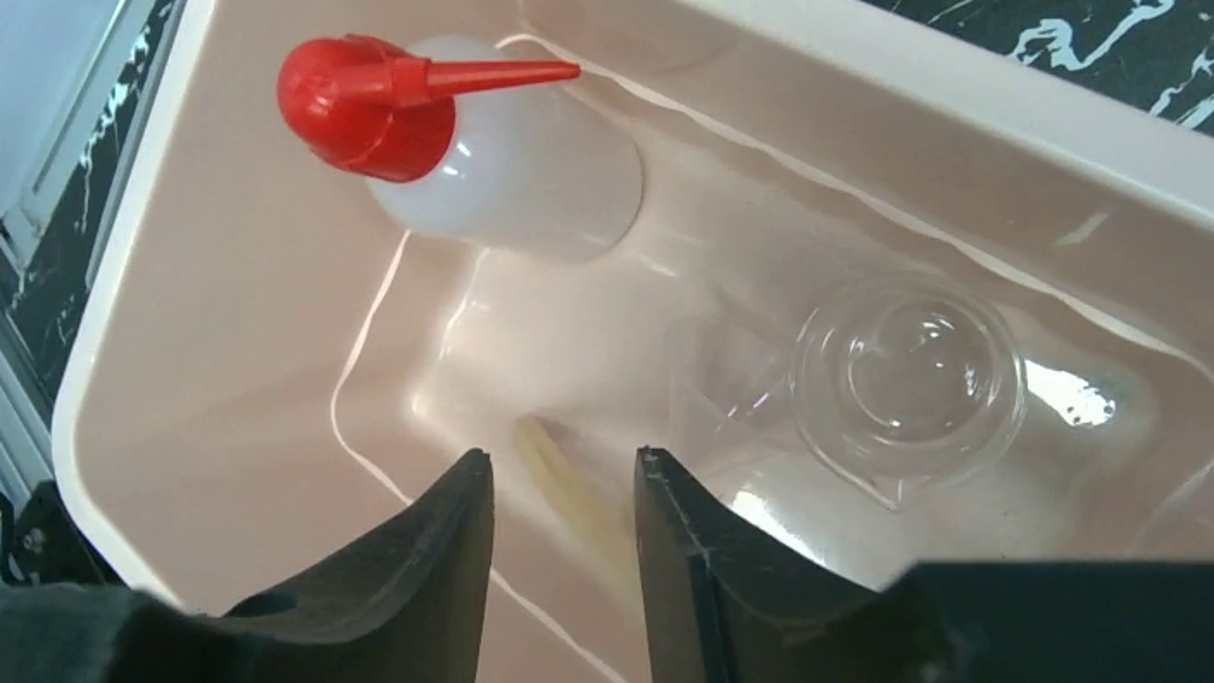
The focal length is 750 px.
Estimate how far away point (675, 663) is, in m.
0.096
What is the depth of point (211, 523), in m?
0.249
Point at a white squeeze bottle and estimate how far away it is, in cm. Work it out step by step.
Position in the image: (504, 169)
Edge pixels: (441, 235), (479, 42)
Size in the image = sqrt((479 - 441)^2 + (235 - 42)^2) = 197 px
Real size ≈ 5.4 cm
Distance = focal length * real size / size in the image = 750 * 5.4 / 197 = 20.6 cm
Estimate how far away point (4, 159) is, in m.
0.544
